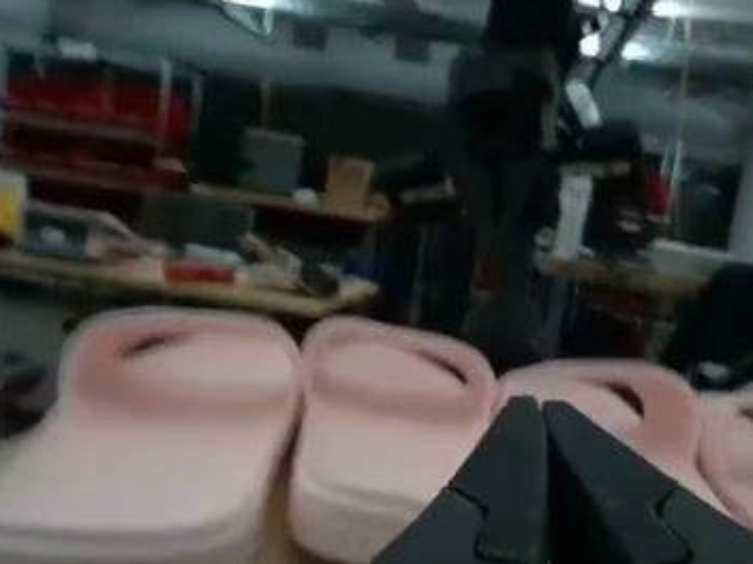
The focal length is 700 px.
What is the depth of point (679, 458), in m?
0.336
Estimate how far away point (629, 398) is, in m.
0.375
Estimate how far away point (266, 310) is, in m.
2.197
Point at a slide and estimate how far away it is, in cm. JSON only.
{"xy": [127, 494], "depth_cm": 21.3}
